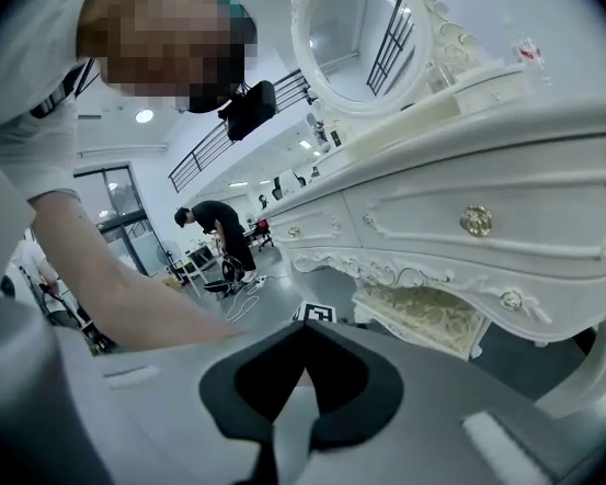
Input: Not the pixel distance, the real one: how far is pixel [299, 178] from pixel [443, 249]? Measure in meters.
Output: ~2.36 m.
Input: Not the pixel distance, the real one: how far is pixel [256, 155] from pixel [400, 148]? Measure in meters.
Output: ~4.88 m.
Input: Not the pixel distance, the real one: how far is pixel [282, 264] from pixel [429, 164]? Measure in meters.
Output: ~2.31 m.
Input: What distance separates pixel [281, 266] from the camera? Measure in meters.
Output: ~2.36 m.
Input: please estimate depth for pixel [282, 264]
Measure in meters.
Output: ~2.37 m.
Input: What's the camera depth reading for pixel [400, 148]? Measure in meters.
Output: ~0.14 m.
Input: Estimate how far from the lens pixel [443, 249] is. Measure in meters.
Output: ~0.17 m.
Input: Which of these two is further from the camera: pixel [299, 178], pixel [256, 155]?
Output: Pixel [256, 155].
